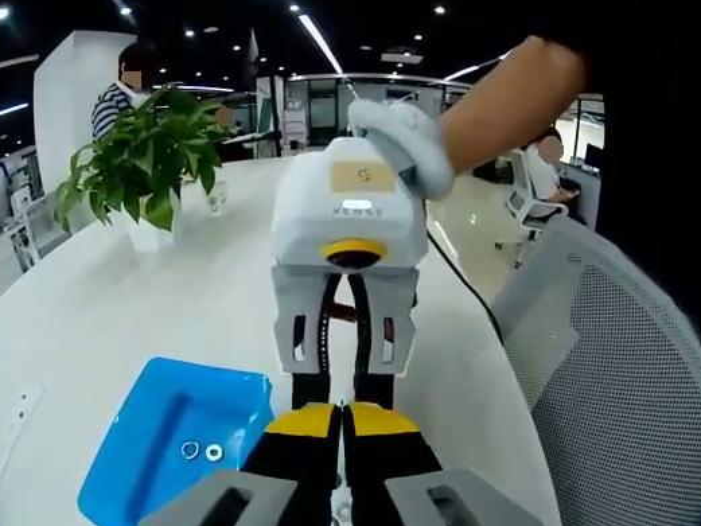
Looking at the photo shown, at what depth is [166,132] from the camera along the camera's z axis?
0.376 meters

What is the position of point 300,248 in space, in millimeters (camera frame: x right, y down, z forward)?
(-21, -6, 117)

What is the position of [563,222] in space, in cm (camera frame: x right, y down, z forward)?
(25.1, -5.0, 26.4)

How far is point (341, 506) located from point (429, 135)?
0.776 ft

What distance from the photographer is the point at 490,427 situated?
7.95 inches

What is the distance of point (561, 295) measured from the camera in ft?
0.839

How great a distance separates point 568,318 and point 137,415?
42.9cm

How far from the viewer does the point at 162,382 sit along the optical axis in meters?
0.201

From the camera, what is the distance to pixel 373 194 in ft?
0.342

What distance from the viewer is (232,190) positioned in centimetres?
91.2

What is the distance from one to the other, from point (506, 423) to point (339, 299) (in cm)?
25.7

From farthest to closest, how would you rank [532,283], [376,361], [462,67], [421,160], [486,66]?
[462,67]
[486,66]
[532,283]
[376,361]
[421,160]

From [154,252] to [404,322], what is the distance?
0.567 m

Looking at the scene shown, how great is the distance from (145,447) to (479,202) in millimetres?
3936

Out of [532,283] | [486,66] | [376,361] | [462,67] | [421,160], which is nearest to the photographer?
[421,160]

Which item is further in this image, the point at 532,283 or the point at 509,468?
the point at 532,283

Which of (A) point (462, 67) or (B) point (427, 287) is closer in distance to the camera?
(B) point (427, 287)

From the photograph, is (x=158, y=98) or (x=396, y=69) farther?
(x=396, y=69)

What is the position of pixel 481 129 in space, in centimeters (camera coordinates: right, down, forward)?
(10.9, -11.2, 20.0)

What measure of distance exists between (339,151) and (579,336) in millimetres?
291

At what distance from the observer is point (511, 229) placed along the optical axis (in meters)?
2.680

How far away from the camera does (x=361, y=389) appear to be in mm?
150

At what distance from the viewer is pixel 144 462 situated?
0.478ft
